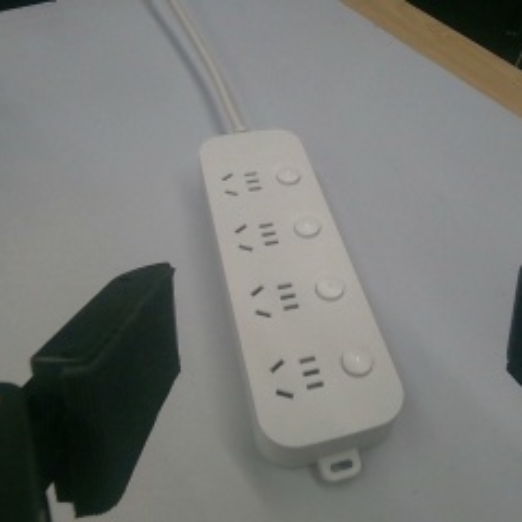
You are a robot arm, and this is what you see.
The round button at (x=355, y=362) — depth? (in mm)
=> 217 millimeters
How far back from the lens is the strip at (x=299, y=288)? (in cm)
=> 24.1 centimeters
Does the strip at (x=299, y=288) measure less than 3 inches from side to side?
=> Yep
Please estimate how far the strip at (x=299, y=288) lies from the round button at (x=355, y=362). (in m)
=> 0.048 meters
